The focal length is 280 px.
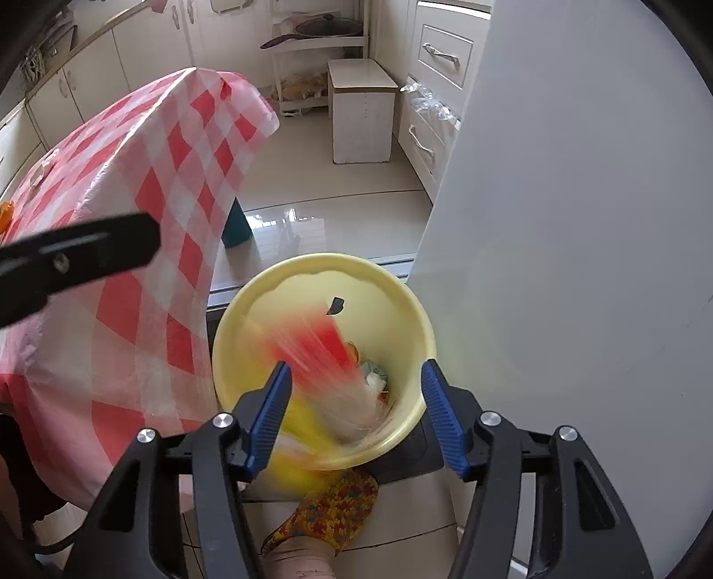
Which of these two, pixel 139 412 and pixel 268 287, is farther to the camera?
pixel 268 287

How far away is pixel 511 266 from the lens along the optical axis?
17.3cm

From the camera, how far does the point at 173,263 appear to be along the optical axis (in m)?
0.249

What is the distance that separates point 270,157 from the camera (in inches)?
31.47

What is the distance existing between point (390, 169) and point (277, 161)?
357mm

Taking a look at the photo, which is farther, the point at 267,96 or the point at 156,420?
the point at 267,96

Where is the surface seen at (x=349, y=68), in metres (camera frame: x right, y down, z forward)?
(-0.022, -0.690, 0.654)

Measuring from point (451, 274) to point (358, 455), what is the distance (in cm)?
19.3

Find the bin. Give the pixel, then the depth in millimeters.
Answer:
(402, 308), 290 millimeters

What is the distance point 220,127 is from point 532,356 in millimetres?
531

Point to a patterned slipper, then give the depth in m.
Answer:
[330,509], 0.304 m

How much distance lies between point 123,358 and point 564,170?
301mm

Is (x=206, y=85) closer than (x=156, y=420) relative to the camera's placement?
No

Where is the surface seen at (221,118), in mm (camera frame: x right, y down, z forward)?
(-234, -301, 372)

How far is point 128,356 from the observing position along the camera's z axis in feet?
0.479

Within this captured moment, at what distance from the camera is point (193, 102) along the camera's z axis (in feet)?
0.899

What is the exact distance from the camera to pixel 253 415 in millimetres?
77

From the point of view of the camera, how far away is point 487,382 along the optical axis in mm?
227

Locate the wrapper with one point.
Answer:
(321, 357)

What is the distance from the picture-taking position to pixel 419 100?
494mm
